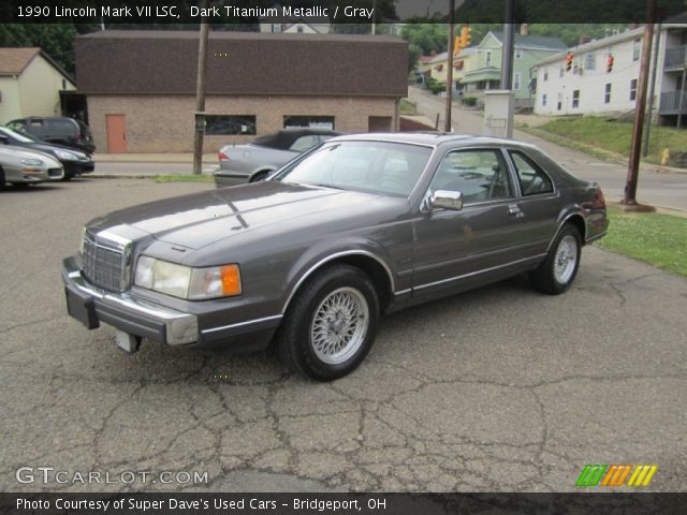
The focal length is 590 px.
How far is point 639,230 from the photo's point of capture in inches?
371

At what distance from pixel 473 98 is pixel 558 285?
63013 mm

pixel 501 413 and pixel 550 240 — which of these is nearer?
pixel 501 413

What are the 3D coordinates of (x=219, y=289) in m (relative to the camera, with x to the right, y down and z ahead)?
(-0.67, 0.17, 3.22)

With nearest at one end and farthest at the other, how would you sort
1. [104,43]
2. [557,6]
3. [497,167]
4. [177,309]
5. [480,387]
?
[177,309] < [480,387] < [497,167] < [104,43] < [557,6]

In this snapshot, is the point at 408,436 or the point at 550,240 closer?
the point at 408,436

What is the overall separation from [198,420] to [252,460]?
1.70 feet

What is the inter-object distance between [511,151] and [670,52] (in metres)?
35.2

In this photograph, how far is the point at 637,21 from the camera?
44781mm

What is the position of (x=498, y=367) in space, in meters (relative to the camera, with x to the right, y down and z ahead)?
(1.07, 0.76, 4.09)

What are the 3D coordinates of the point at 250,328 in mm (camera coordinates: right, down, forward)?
(-521, 401, 3322)

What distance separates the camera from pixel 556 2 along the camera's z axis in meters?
51.6

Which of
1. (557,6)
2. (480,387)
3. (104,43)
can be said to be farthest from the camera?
(557,6)

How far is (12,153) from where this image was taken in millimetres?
11828

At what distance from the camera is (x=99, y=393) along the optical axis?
140 inches

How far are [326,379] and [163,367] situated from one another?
1.10m

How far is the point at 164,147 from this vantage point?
3122 centimetres

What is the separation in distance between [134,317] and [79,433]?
2.18ft

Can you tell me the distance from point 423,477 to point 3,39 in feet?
161

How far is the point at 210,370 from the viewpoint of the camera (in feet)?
12.8

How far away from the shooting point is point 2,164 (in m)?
11.6

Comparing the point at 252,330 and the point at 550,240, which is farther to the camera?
the point at 550,240

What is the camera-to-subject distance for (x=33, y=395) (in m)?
3.52
